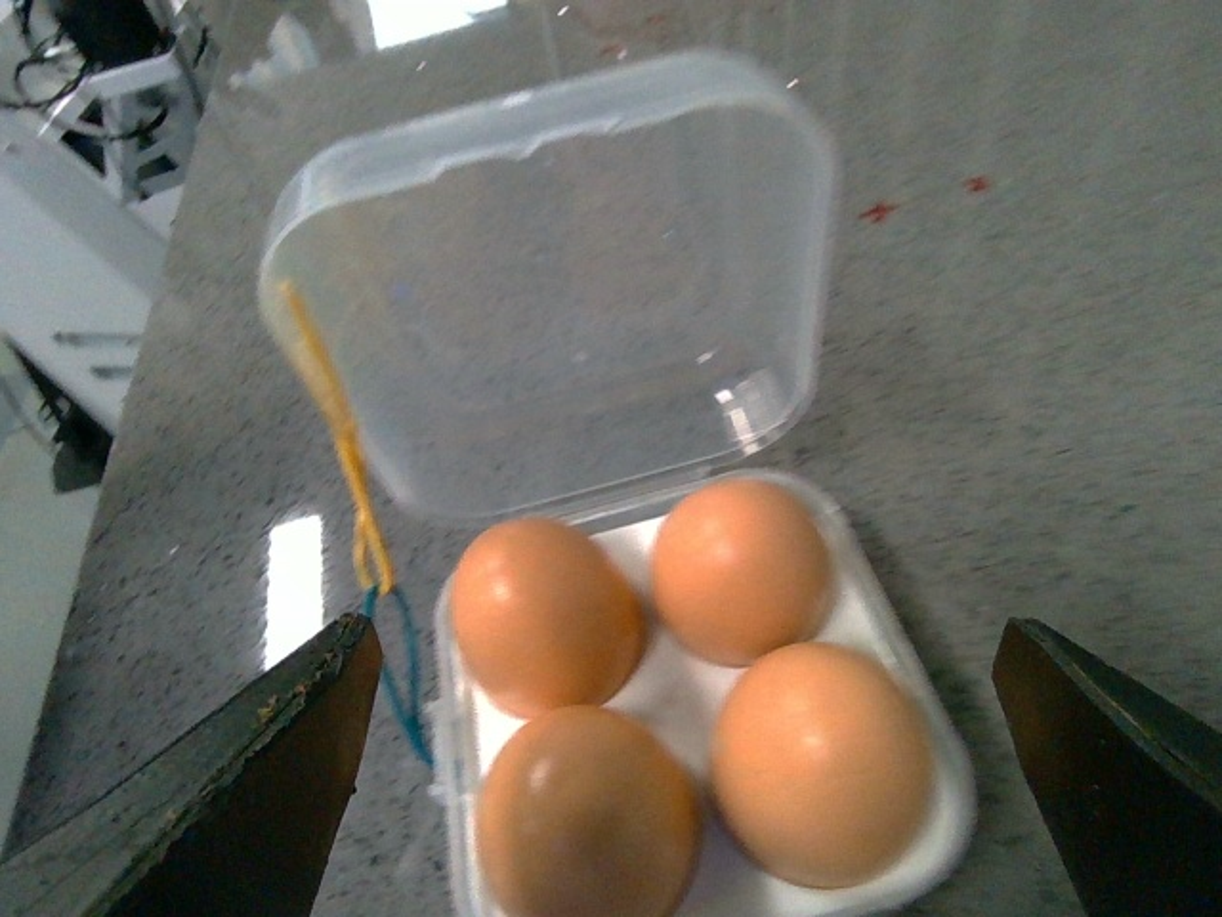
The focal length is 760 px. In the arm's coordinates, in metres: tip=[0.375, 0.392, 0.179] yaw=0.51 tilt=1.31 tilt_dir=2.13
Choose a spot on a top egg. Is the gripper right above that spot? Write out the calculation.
Top egg: pixel (739, 553)
Going straight down, the gripper lands at: (703, 807)
Gap right in the image ≈ 0.012 m
Gap up in the image ≈ 0.045 m
Image right, in the arm's axes = (cos(yaw), sin(yaw)) = (cos(0.51), sin(0.51)) = (0.873, 0.488)
Image up, in the arm's axes = (-sin(yaw), cos(yaw)) = (-0.488, 0.873)
Move = gap right * image right + gap up * image up = 0.012 * (0.873, 0.488) + 0.045 * (-0.488, 0.873) = (-0.011, 0.045) m
Goal = tip + move = (0.375, 0.392) + (-0.011, 0.045) = (0.364, 0.437) m
Length of the move = sqrt((-0.011)^2 + 0.045^2) = 0.046 m
Lined up (within 0.02 m)? 0.046 >= 0.02, so no
